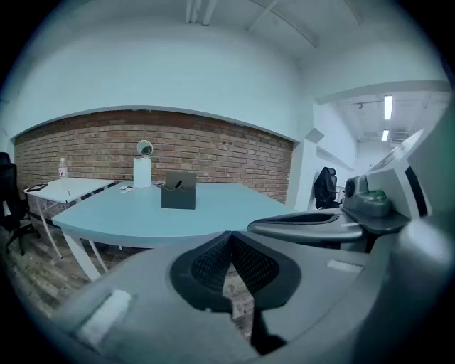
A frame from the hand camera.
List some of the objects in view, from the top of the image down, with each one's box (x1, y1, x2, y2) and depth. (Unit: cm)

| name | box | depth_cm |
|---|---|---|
| round mirror | [136, 140, 153, 156] | 70.1 |
| white cylinder | [134, 157, 151, 188] | 64.3 |
| dark green box | [161, 172, 196, 210] | 44.1 |

